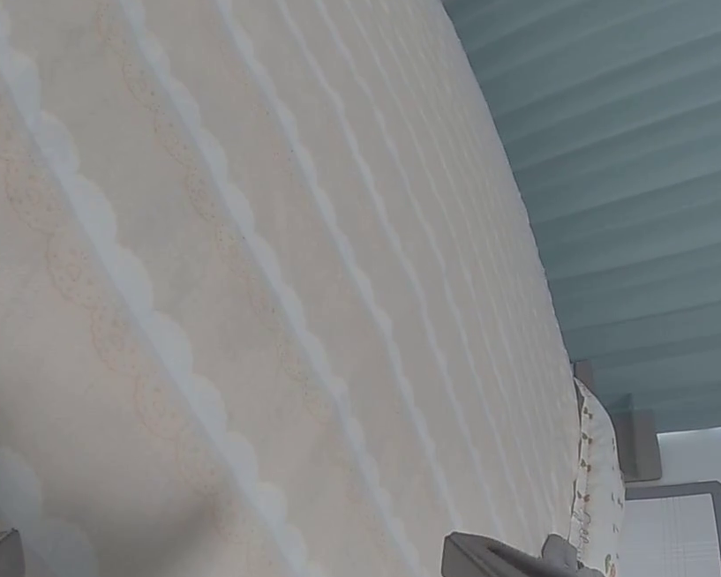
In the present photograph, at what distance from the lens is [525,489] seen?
0.61 meters

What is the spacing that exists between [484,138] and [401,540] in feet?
2.60

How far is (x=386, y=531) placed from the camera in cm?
26.9

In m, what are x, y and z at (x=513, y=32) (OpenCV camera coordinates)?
(0.486, -0.755, 1.305)

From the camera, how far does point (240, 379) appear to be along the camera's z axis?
18.8 centimetres

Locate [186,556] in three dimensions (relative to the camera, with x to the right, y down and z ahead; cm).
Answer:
(-6.0, 10.0, 14.4)

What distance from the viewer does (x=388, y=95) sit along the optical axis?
1.471 ft

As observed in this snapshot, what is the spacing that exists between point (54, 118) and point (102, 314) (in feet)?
0.25

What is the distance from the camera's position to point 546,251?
1.56m

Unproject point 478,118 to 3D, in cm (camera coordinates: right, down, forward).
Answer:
(24.6, -33.7, 92.1)

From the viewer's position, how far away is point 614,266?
150.3 centimetres

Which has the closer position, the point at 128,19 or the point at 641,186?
the point at 128,19

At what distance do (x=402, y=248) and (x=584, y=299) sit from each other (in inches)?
56.05

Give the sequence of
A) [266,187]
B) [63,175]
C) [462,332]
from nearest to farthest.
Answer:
[63,175], [266,187], [462,332]

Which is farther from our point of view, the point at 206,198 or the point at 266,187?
the point at 266,187

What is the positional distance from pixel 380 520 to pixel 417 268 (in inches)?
8.05

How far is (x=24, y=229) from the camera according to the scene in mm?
118

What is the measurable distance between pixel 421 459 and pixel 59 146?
0.991ft

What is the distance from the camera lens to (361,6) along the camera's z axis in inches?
18.42

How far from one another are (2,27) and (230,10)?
15.5cm

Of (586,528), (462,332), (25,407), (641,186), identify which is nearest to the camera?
(25,407)

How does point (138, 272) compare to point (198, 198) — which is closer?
point (138, 272)

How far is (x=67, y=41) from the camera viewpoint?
14.4 centimetres
